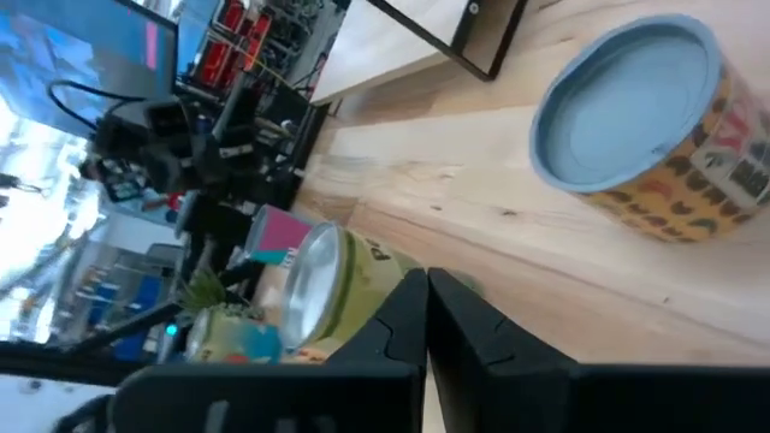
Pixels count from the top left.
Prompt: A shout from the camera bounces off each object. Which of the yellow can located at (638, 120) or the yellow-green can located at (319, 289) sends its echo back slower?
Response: the yellow-green can

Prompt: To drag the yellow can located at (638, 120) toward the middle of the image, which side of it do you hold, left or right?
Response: left

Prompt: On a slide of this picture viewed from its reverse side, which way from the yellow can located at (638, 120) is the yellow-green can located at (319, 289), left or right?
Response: right

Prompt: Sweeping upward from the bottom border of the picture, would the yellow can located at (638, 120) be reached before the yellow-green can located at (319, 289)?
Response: no

